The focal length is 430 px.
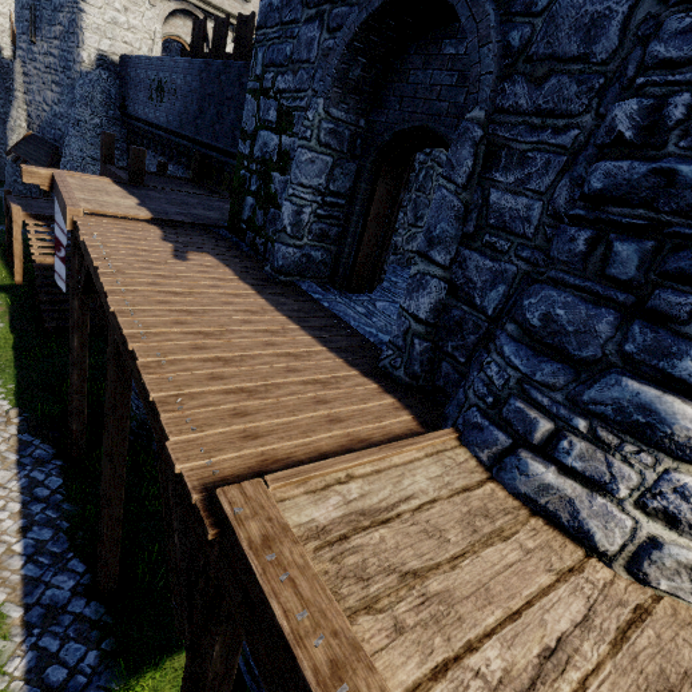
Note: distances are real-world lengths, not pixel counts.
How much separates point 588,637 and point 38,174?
43.1ft

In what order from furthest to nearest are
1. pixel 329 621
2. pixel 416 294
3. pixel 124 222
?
1. pixel 124 222
2. pixel 416 294
3. pixel 329 621

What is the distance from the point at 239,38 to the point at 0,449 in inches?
566

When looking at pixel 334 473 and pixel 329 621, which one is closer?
pixel 329 621

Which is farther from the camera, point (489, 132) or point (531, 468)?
point (489, 132)

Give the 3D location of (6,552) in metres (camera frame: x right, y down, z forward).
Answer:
(-6.26, 3.79, 8.14)

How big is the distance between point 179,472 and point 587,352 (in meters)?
3.23

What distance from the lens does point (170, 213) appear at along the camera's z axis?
9707 millimetres

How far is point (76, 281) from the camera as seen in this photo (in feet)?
28.5

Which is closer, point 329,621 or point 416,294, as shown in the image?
point 329,621

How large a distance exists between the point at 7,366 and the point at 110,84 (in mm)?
15964

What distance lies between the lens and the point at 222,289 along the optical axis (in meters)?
6.45

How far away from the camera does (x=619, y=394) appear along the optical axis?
3.09 meters

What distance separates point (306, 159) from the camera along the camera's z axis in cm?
667

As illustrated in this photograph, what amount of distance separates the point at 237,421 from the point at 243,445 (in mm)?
315

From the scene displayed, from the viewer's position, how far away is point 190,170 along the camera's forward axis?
17203mm

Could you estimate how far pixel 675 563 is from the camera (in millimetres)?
2780

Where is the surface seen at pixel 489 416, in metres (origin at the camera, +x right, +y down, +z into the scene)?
(1.31, 0.63, 3.89)

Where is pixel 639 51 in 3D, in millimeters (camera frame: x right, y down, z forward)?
(2245, -2254, 3151)

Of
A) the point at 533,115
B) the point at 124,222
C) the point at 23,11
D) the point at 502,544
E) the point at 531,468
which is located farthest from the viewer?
the point at 23,11

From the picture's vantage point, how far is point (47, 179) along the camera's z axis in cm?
1047

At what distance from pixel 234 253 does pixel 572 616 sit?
7663 mm

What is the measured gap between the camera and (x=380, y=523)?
9.40 feet
